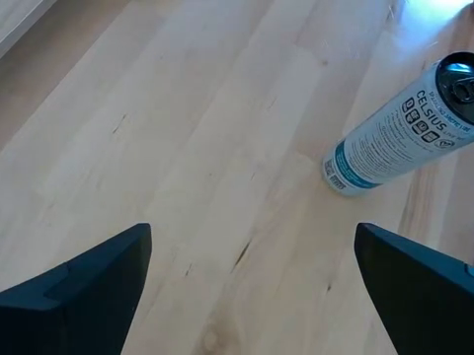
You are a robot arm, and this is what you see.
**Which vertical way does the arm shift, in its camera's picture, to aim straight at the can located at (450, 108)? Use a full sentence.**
For the fingers to point right at the can located at (450, 108), the wrist-cam view says move up.

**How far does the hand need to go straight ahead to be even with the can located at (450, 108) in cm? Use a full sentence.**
The forward offset of the can located at (450, 108) from the gripper's fingertips along the gripper's pointing direction is 9.8cm.

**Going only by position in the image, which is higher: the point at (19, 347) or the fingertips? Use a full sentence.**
The fingertips are higher in the image.

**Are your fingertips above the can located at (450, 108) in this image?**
No.

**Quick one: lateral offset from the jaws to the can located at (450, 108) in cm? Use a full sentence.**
Measured sideways from the fingers, the position of the can located at (450, 108) is 12.8cm right.

